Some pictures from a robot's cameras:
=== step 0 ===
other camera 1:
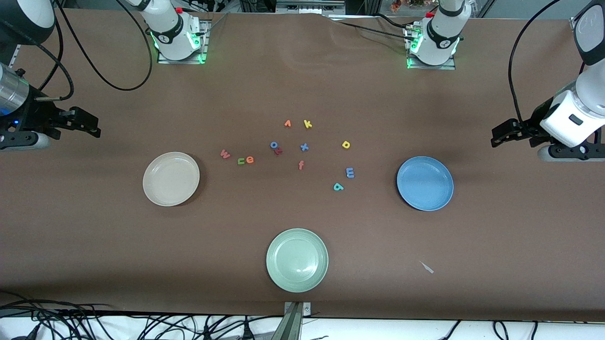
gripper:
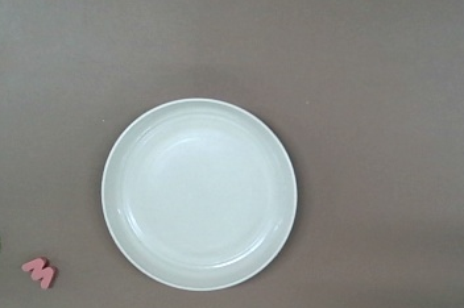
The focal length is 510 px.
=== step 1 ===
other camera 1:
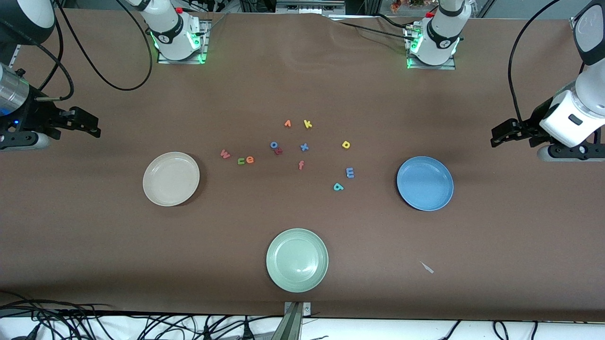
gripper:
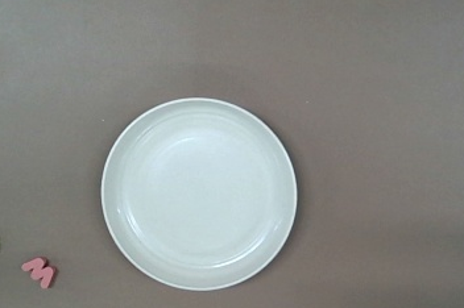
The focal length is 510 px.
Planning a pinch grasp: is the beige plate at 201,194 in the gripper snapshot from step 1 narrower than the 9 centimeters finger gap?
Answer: No
